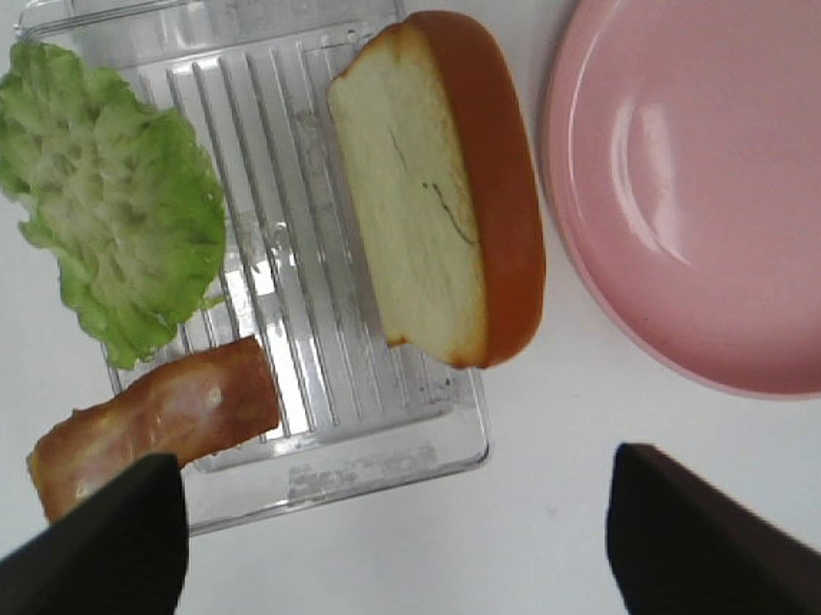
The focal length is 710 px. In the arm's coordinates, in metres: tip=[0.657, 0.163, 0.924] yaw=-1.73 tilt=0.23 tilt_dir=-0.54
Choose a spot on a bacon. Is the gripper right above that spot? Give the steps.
Bacon: at (205, 402)
Going straight down, the gripper lands at: (346, 319)
Gap right in the image ≈ -0.060 m
Gap up in the image ≈ -0.034 m
Image right, in the arm's axes = (cos(yaw), sin(yaw)) = (cos(-1.73), sin(-1.73)) = (-0.159, -0.987)
Image up, in the arm's axes = (-sin(yaw), cos(yaw)) = (0.987, -0.159)
Move = gap right × image right + gap up × image up = -0.060 × (-0.159, -0.987) + (-0.034) × (0.987, -0.159) = (-0.024, 0.065) m
Target = tip + move = (0.657, 0.163) + (-0.024, 0.065) = (0.633, 0.228) m
Length of the move = √((-0.024)² + 0.065²) = 0.069 m
Lined up (within 0.02 m)? 0.069 ≥ 0.02, so no
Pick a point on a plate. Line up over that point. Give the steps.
Plate: at (699, 118)
Going straight down, the gripper lands at: (346, 319)
Gap right in the image ≈ 0.151 m
Gap up in the image ≈ 0.089 m
Image right, in the arm's axes = (cos(yaw), sin(yaw)) = (cos(-1.73), sin(-1.73)) = (-0.159, -0.987)
Image up, in the arm's axes = (-sin(yaw), cos(yaw)) = (0.987, -0.159)
Move = gap right × image right + gap up × image up = 0.151 × (-0.159, -0.987) + 0.089 × (0.987, -0.159) = (0.064, -0.163) m
Target = tip + move = (0.657, 0.163) + (0.064, -0.163) = (0.721, 0.000) m
Length of the move = √(0.064² + (-0.163)²) = 0.175 m
Lined up to begin with (within 0.02 m)? 0.175 ≥ 0.02, so no
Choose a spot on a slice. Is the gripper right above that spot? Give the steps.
Slice: at (426, 106)
Going straight down, the gripper lands at: (346, 319)
Gap right in the image ≈ 0.015 m
Gap up in the image ≈ 0.075 m
Image right, in the arm's axes = (cos(yaw), sin(yaw)) = (cos(-1.73), sin(-1.73)) = (-0.159, -0.987)
Image up, in the arm's axes = (-sin(yaw), cos(yaw)) = (0.987, -0.159)
Move = gap right × image right + gap up × image up = 0.015 × (-0.159, -0.987) + 0.075 × (0.987, -0.159) = (0.072, -0.027) m
Target = tip + move = (0.657, 0.163) + (0.072, -0.027) = (0.729, 0.136) m
Length of the move = √(0.072² + (-0.027)²) = 0.077 m
Lined up (within 0.02 m)? 0.077 ≥ 0.02, so no
